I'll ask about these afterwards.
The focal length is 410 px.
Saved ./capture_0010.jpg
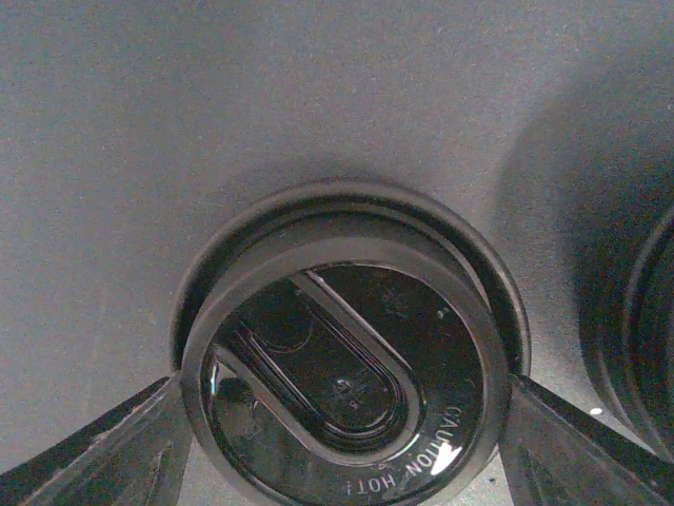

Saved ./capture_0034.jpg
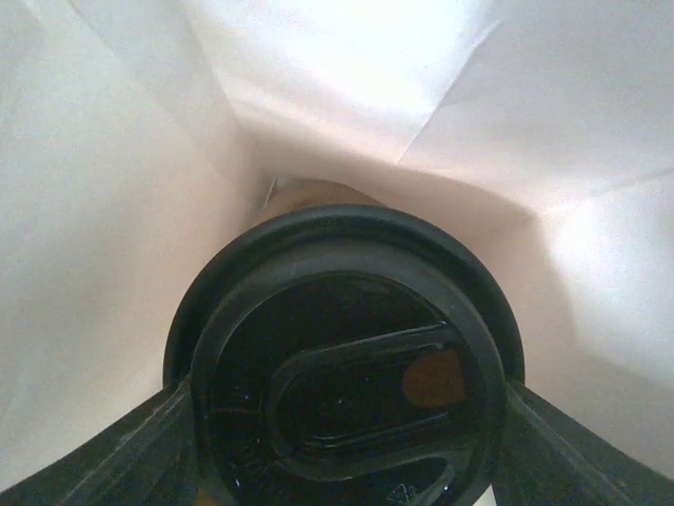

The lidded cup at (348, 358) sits 9 centimeters from the camera.
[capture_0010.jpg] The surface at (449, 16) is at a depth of 10 centimeters.
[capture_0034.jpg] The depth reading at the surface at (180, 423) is 8 centimeters.
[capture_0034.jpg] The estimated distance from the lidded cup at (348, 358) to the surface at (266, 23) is 12 centimeters.
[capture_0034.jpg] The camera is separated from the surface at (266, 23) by 15 centimeters.
